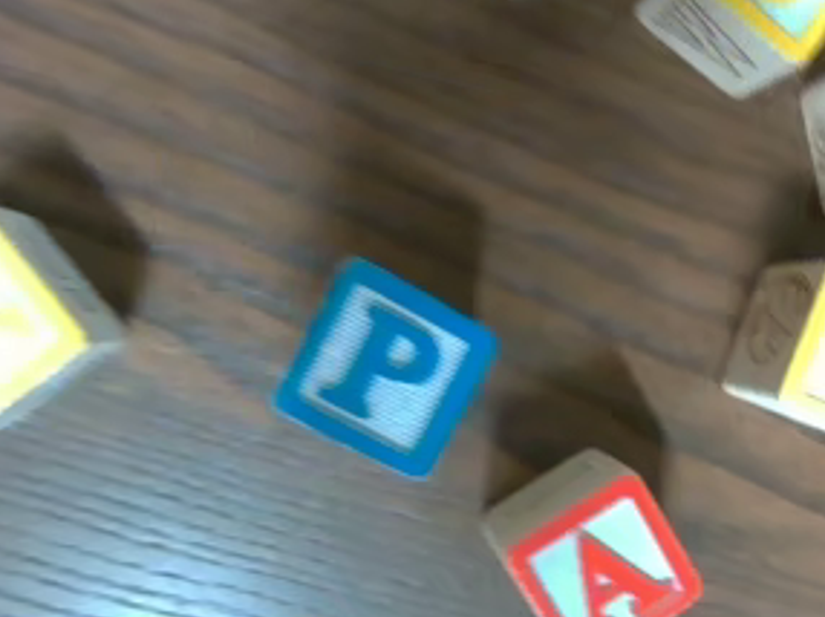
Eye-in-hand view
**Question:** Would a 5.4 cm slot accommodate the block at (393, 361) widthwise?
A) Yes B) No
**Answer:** A

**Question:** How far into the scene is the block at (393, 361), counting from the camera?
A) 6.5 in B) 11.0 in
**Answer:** A

